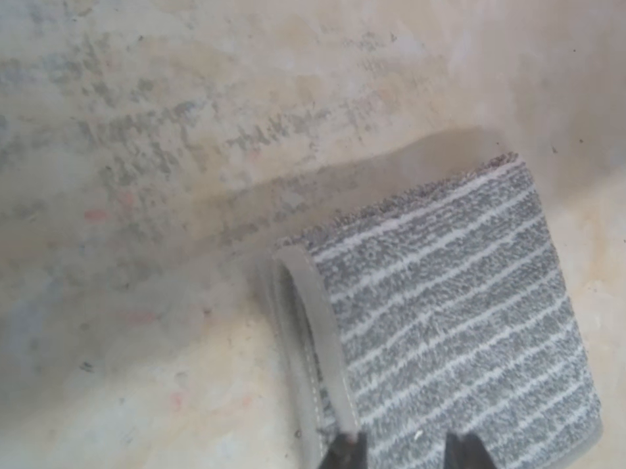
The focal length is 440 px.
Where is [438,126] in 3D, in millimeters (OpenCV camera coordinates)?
(59, -47, 194)

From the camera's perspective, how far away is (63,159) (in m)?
0.160

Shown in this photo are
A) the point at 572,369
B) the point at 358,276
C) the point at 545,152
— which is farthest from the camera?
the point at 545,152

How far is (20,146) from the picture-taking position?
0.516ft

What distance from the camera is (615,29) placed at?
224 millimetres

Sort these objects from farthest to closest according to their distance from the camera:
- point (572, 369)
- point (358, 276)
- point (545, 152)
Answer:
point (545, 152), point (572, 369), point (358, 276)

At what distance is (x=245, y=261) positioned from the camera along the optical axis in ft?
0.567

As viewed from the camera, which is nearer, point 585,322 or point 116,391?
point 116,391

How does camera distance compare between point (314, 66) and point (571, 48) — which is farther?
point (571, 48)

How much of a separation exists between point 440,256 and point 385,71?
81 millimetres

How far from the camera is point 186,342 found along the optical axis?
16.8 cm

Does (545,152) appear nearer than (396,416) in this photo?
No

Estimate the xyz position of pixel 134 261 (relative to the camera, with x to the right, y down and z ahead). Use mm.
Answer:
(-58, 7, 165)

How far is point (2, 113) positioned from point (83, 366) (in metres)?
0.079

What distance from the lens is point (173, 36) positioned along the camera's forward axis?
168 mm

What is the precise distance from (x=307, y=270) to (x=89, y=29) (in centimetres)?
10.8

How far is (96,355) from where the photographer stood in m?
0.162

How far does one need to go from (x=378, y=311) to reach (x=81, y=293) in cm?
9.7

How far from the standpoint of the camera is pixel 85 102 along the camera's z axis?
0.161 metres

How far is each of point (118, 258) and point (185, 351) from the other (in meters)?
0.038

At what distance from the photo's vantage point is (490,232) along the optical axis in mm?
166

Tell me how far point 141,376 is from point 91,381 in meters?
0.014

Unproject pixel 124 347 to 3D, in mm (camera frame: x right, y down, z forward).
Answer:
(-60, 34, 164)
